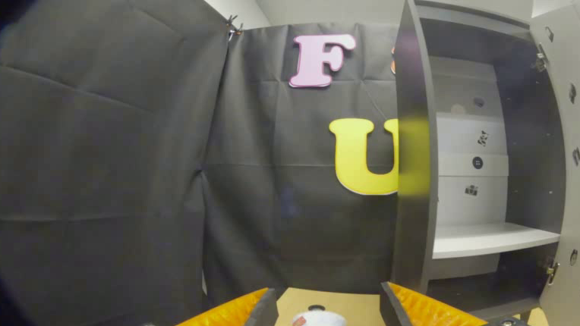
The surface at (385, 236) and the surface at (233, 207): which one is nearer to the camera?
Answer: surface at (385, 236)
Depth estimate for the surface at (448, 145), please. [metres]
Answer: 0.622
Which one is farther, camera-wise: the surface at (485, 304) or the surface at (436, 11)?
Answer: surface at (436, 11)
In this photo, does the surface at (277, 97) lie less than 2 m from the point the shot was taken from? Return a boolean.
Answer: true
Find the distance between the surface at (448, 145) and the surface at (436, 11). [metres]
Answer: 0.454
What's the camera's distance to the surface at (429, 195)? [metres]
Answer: 0.363
